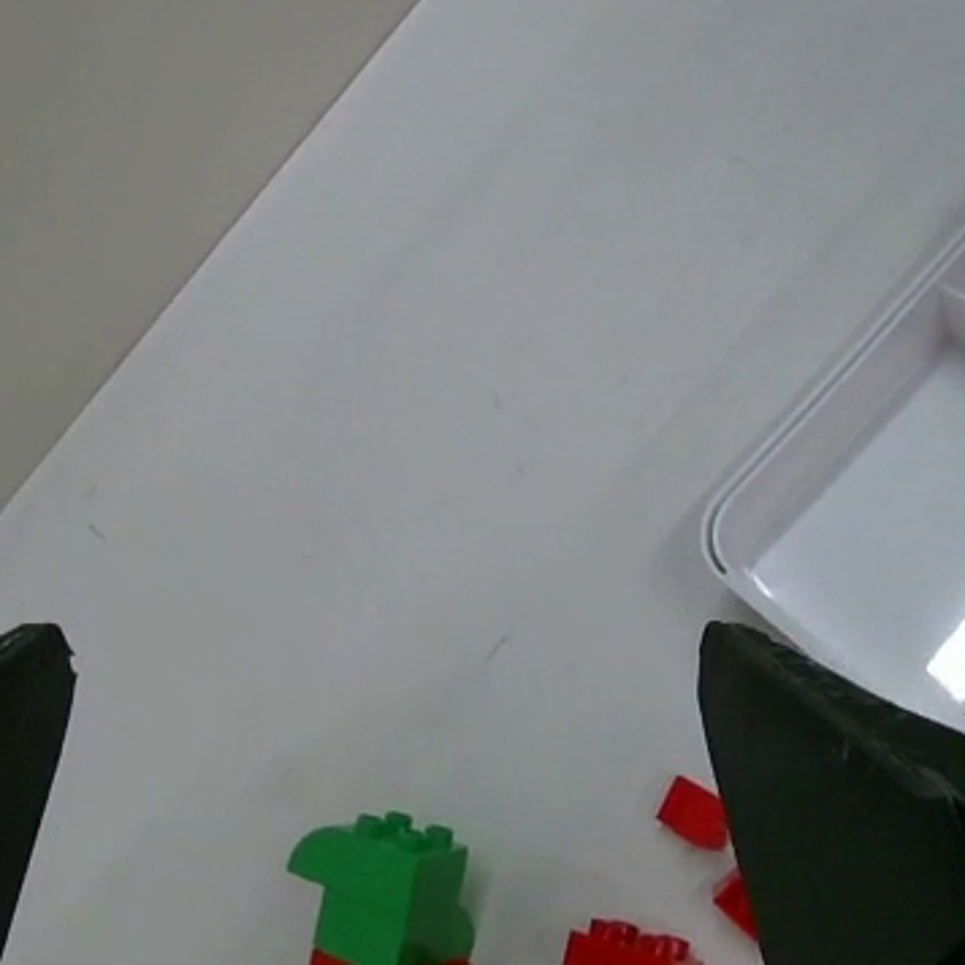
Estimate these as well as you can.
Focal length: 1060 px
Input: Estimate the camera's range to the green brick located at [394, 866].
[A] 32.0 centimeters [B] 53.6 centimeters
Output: A
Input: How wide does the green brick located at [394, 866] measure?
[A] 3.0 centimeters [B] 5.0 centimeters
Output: A
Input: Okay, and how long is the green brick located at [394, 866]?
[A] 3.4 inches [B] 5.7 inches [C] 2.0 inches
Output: C
